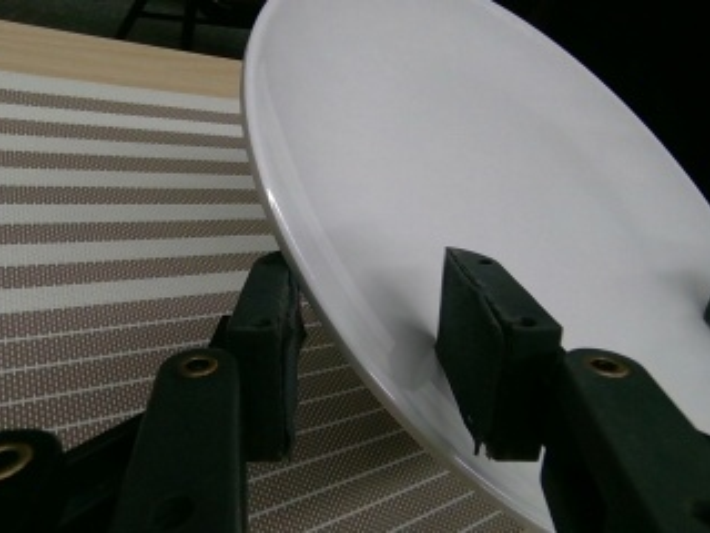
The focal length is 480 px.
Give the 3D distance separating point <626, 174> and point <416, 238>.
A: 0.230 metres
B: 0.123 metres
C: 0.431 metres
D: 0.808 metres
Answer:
B
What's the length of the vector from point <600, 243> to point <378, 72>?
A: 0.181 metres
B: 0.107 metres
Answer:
B
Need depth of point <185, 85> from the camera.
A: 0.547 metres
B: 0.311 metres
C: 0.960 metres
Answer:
B
